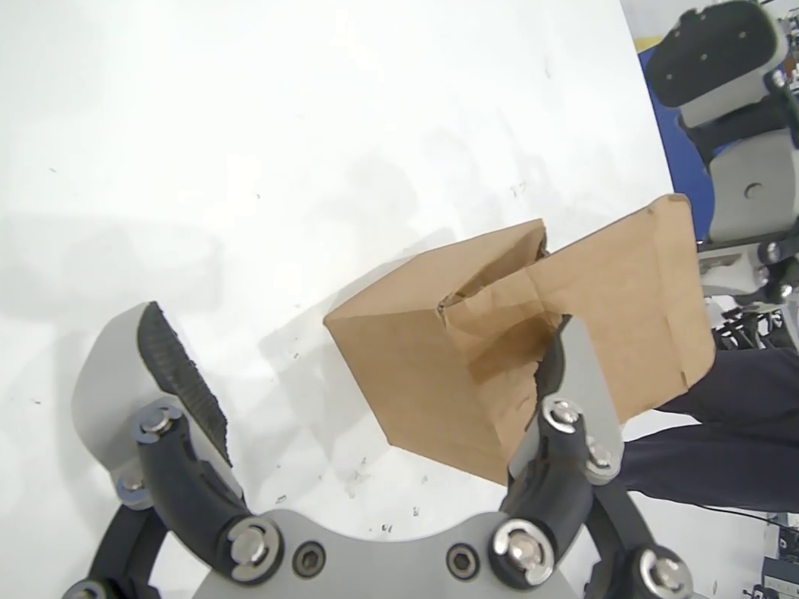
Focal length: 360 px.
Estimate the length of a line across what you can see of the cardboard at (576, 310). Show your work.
Real span ≈ 15.0 cm
Opposite edges: (374, 412), (696, 251)
Span in pixels = sqrt((696 - 374)^2 + (412 - 251)^2) = 360 px
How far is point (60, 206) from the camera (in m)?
0.12
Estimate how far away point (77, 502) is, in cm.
11.7
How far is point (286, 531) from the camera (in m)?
0.06
